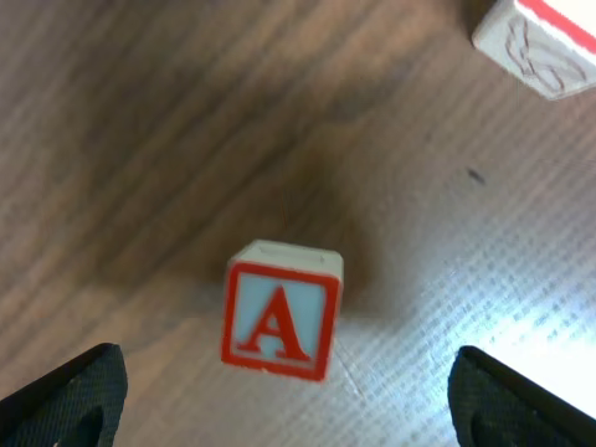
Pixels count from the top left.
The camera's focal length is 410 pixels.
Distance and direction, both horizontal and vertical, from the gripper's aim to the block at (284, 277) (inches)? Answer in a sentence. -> I'd say 0.0 inches to the right and 0.6 inches up.
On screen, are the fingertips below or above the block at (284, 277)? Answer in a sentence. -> In the photo, the fingertips are below the block at (284, 277).
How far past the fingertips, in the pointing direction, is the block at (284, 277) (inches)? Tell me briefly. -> Still 0.6 inches.
